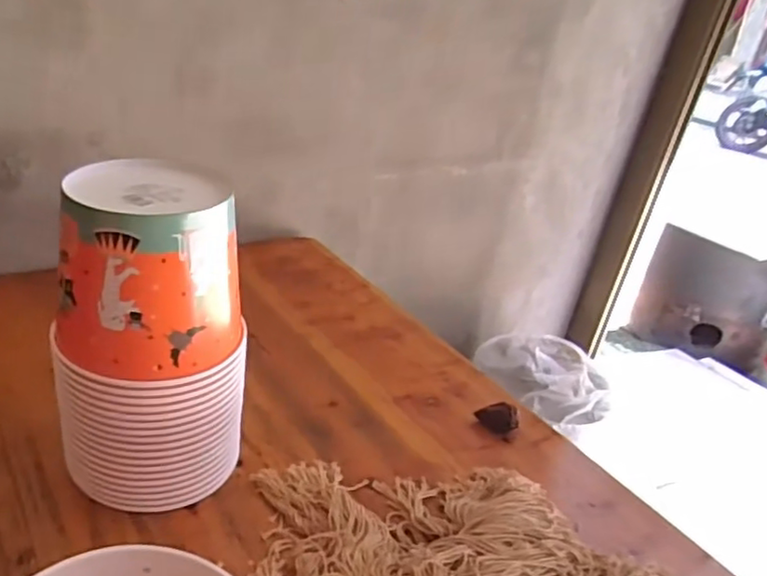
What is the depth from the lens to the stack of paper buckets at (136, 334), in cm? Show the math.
Opposite edges: (148, 160), (148, 512)
True size parallel to the image plane ~ 29.6 cm
Size in pixels = 512 - 160 = 352 px
Focal length ~ 630 px
Distance from the camera = focal length * true size / size in pixels = 630 * 29.6 / 352 = 53.0 cm
